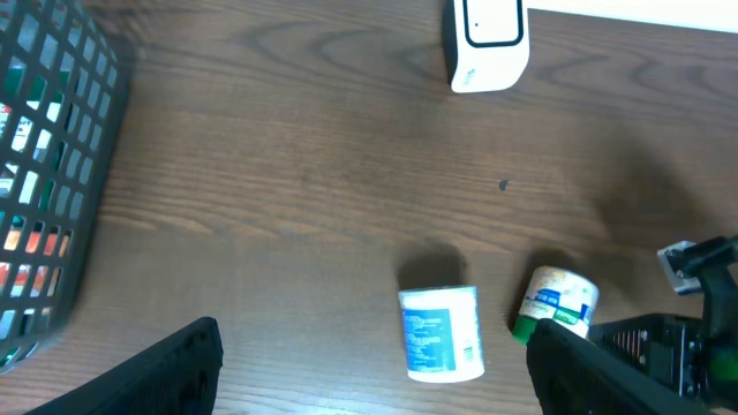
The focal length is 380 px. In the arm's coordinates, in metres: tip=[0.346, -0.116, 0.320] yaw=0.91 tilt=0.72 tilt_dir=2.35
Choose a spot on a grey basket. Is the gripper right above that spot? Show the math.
Grey basket: at (65, 78)
Spot straight below the gripper: (334, 311)
Error right in the image: about -0.257 m
Error up in the image: about 0.205 m
Image right, in the arm's axes = (cos(yaw), sin(yaw)) = (cos(0.91), sin(0.91)) = (0.614, 0.790)
Image up, in the arm's axes = (-sin(yaw), cos(yaw)) = (-0.790, 0.614)
Move = error right * image right + error up * image up = -0.257 * (0.614, 0.790) + 0.205 * (-0.790, 0.614) = (-0.320, -0.077) m
New position = tip + move = (0.346, -0.116) + (-0.320, -0.077) = (0.026, -0.193) m
Distance to move = sqrt((-0.320)^2 + (-0.077)^2) = 0.329 m
Lined up (within 0.02 m)? 0.329 >= 0.02, so no
